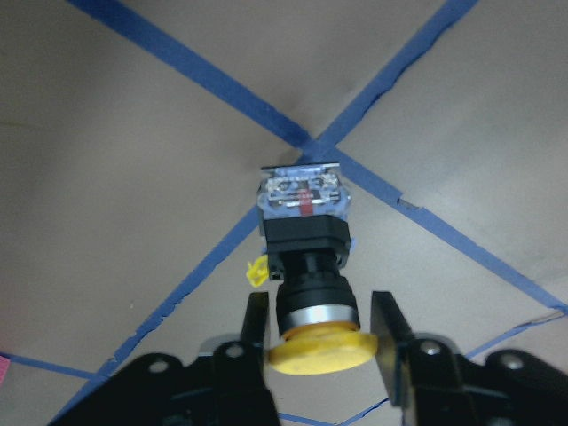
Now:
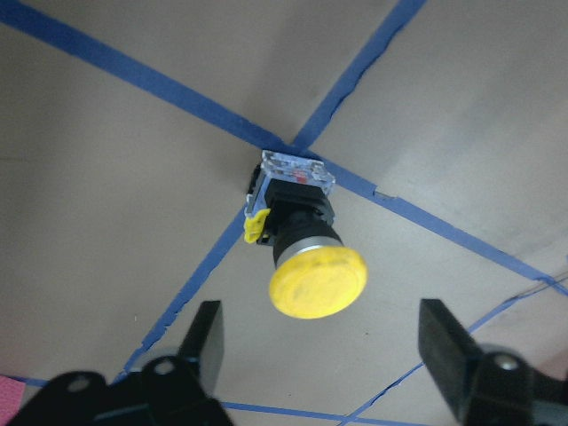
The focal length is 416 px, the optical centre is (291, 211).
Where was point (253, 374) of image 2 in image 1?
hidden
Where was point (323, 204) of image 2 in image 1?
moved
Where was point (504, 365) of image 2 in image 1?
on the gripper
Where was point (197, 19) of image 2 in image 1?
out of view
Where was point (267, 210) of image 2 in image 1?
moved
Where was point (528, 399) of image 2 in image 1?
on the gripper
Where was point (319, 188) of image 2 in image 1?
moved
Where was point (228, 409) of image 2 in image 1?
hidden
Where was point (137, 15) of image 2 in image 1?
out of view
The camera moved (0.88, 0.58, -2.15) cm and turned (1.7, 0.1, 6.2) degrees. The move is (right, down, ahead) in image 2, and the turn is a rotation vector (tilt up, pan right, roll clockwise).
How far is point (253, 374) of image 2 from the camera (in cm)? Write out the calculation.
In image 1: hidden, so can't triangulate
Depth by eye ≈ 34.9 cm
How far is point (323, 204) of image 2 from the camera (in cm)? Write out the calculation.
In image 1: it moved, so can't triangulate
Depth by eye ≈ 20.7 cm
